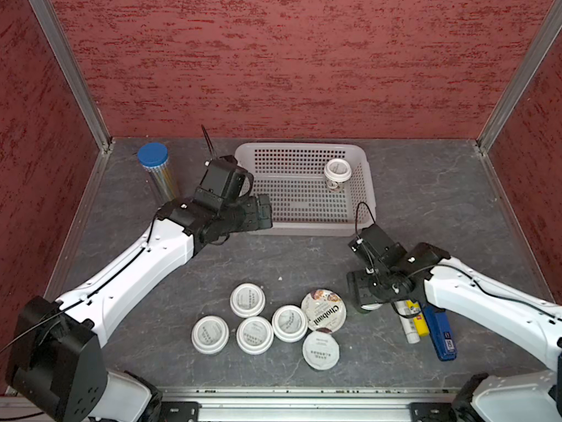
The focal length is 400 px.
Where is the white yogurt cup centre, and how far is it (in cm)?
(290, 322), 82.0 cm
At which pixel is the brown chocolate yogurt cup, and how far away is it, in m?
(324, 309), 0.844 m
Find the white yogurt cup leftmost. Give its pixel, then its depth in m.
(210, 335), 0.801 m
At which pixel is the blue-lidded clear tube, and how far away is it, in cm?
(153, 154), 91.6 cm
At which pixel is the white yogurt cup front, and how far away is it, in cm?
(319, 351), 78.2 cm
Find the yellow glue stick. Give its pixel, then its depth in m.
(421, 327), 0.856 m
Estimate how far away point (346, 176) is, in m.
1.049
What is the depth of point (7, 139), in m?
0.833
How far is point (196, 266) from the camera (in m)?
0.967
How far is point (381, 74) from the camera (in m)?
1.084
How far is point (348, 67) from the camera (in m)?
1.067
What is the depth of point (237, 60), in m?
1.049
